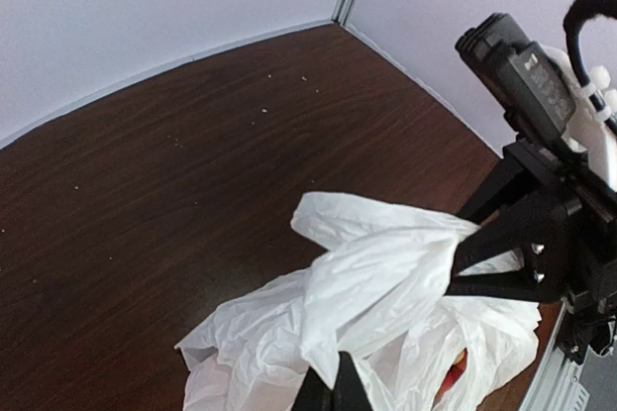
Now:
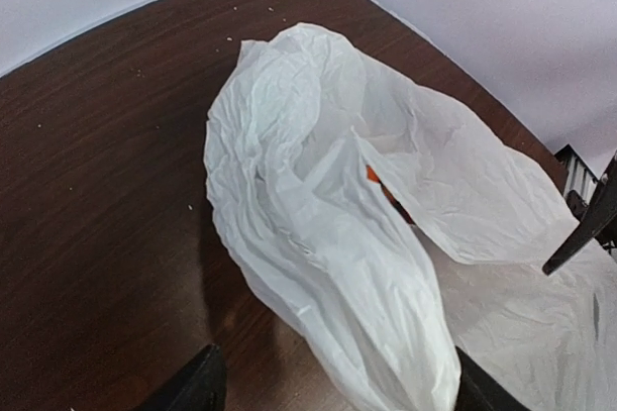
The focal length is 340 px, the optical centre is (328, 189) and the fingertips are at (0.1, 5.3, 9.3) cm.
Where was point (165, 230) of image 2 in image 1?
[206, 308]
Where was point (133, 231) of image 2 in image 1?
[175, 306]
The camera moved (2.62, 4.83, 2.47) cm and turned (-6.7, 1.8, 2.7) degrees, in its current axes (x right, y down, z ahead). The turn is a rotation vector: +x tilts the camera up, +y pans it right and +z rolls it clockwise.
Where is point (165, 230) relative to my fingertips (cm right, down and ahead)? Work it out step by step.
Same point in image 1: (206, 308)
Lens distortion: too large to triangulate
Depth by eye ≈ 29.0 cm
Right of the camera ≈ -15.2 cm
Down from the camera ≈ 3.8 cm
From the fingertips = (right, down, depth) − fingertips = (-15.2, 3.8, 29.0) − (0.1, 5.3, 9.3) = (-15.3, -1.5, 19.7) cm
Would the fingertips close on that exact spot? no
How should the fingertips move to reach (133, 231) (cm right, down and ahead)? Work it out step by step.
Same point in image 1: (175, 306)
Lens distortion: too large to triangulate
Depth by eye ≈ 27.9 cm
Right of the camera ≈ -18.1 cm
Down from the camera ≈ 3.9 cm
From the fingertips = (right, down, depth) − fingertips = (-18.1, 3.9, 27.9) − (0.1, 5.3, 9.3) = (-18.2, -1.4, 18.6) cm
Would the fingertips close on that exact spot? no
